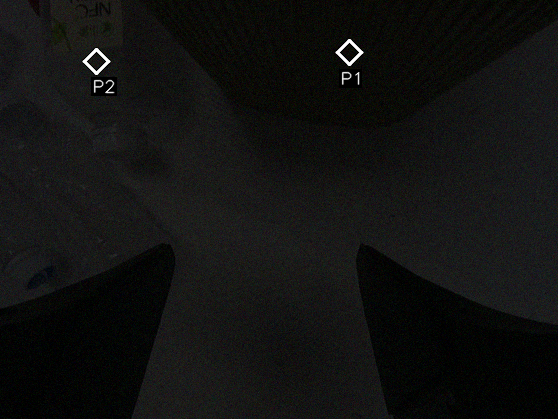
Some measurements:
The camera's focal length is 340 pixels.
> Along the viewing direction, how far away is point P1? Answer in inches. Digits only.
6.2
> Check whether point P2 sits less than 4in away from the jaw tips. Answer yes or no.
No
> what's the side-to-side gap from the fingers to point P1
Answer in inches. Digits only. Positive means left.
-1.5
